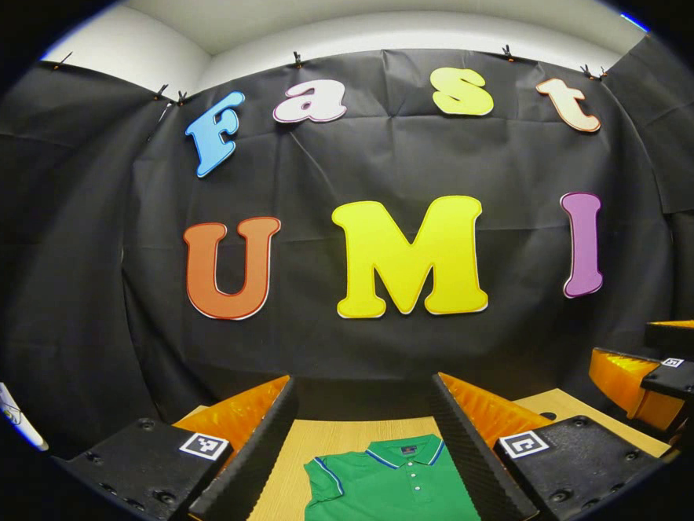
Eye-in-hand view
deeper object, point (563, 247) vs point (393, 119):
point (393, 119)
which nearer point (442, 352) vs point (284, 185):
point (442, 352)
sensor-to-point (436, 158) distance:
0.577 metres
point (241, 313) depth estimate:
0.587 metres
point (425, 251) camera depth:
0.557 metres
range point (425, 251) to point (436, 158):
0.284 metres
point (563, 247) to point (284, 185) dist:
0.777 metres
